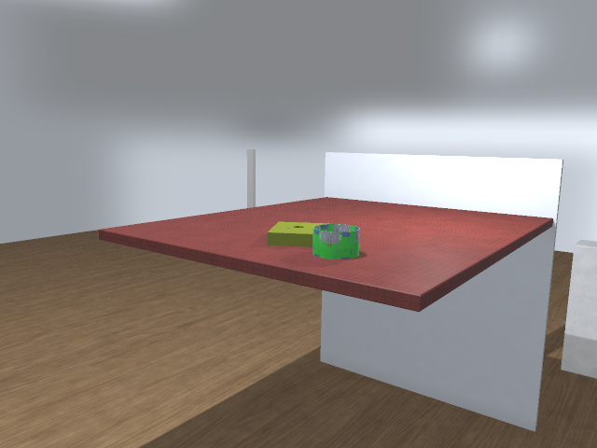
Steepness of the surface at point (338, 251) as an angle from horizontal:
89 degrees
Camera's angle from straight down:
81 degrees
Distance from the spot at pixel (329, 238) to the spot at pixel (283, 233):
6 in
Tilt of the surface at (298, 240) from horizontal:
90 degrees
